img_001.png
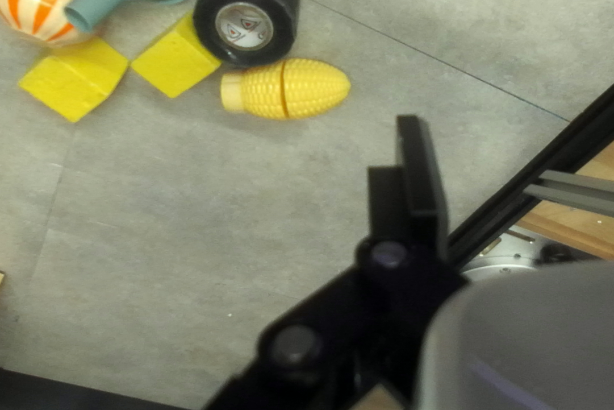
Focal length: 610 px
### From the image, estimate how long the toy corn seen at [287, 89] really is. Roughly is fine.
0.08 meters

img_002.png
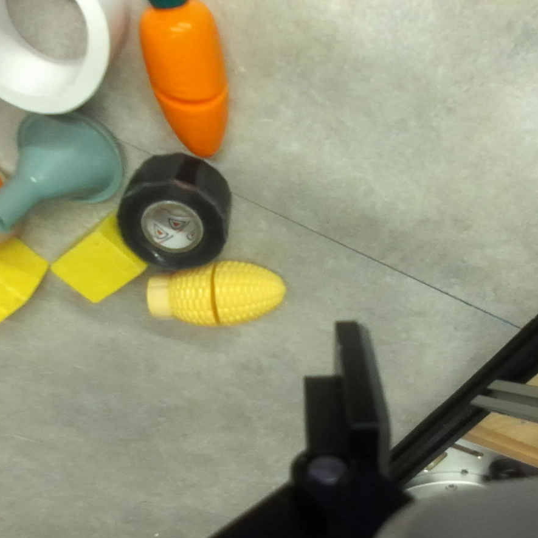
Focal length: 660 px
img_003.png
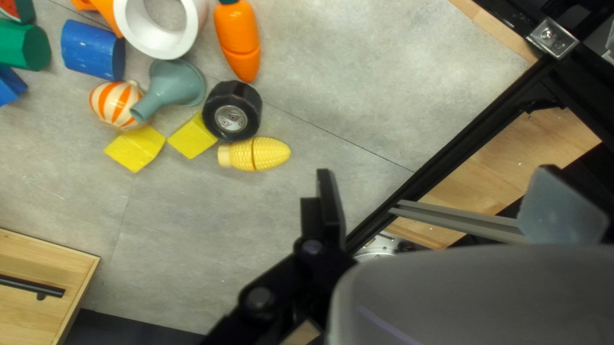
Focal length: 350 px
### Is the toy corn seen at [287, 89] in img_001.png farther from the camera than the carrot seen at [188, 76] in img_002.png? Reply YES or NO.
YES

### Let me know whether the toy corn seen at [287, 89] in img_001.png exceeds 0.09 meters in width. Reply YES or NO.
NO

